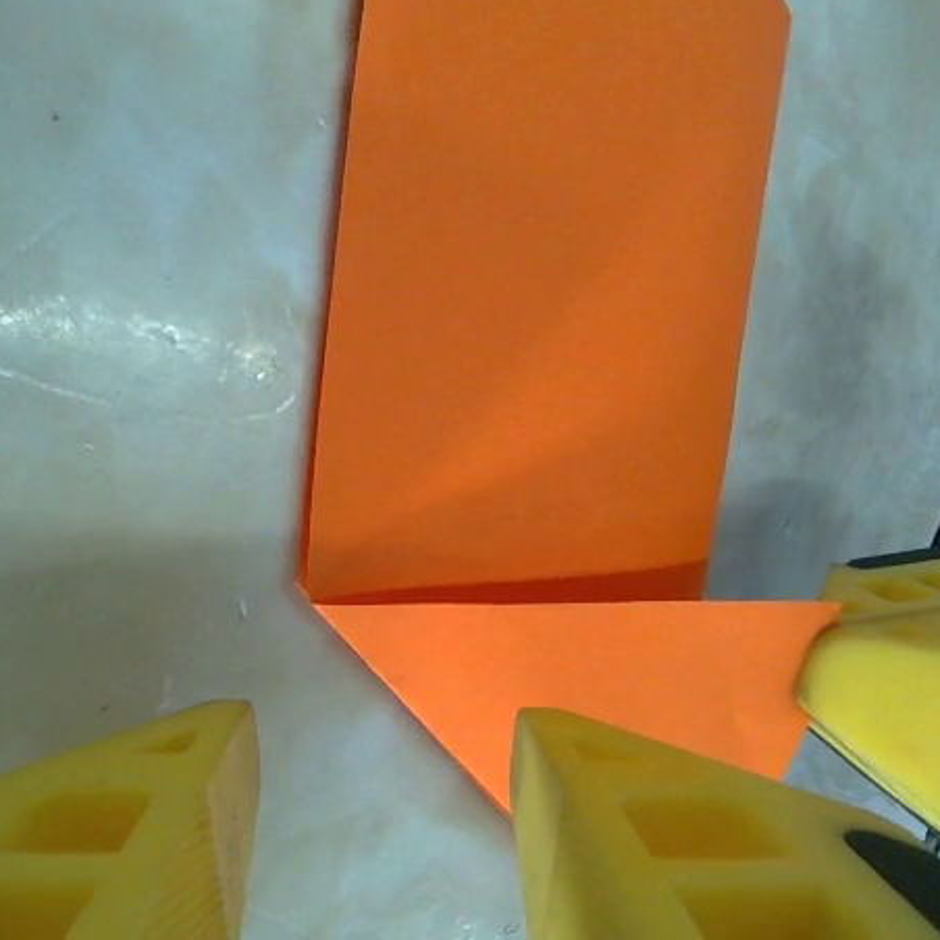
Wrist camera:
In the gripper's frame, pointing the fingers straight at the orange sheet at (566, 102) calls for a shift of 2.7cm right and 6.5cm up.
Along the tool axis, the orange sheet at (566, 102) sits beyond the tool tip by 6.3cm.
